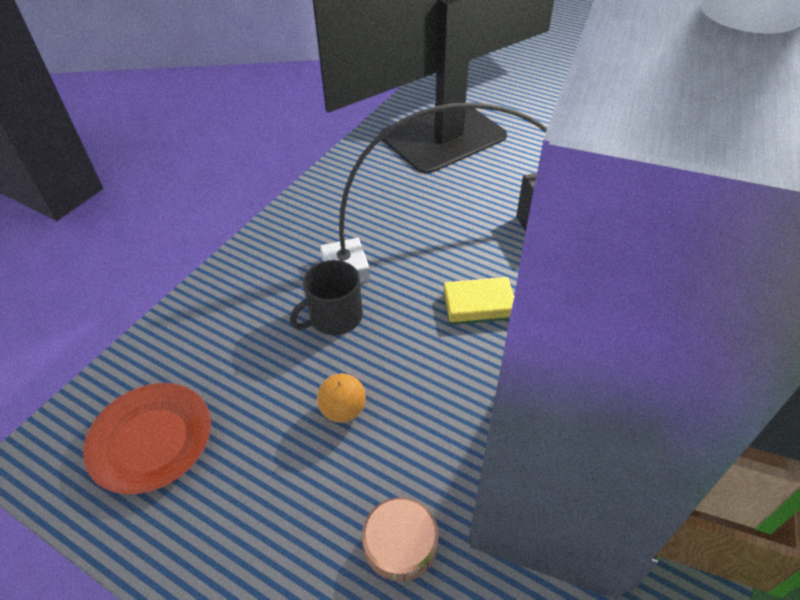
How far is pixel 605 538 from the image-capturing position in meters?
0.573

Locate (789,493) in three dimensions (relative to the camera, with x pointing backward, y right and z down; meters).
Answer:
(-0.447, 0.283, 0.141)

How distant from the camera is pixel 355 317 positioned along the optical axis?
0.906 meters

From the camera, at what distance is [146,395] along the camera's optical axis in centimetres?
83.3

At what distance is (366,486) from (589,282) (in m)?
0.493

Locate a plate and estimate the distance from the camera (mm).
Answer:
(147, 438), 800 mm

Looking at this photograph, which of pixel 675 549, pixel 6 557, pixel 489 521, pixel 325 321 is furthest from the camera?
pixel 6 557

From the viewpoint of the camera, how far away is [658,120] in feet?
1.019

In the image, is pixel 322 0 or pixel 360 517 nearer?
pixel 360 517

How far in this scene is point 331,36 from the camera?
95.5cm

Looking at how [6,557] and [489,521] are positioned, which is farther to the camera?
[6,557]

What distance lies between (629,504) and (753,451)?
0.372ft

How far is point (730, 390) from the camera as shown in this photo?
1.232ft

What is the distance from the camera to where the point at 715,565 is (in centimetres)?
56.1

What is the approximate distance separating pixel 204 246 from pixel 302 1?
4.351 feet

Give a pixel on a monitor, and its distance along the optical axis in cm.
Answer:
(414, 50), 106.4 cm

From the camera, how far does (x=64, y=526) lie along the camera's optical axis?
72.9 cm

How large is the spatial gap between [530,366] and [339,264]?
1.726ft

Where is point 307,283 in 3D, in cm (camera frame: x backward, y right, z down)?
(-89.9, -13.5, -2.4)
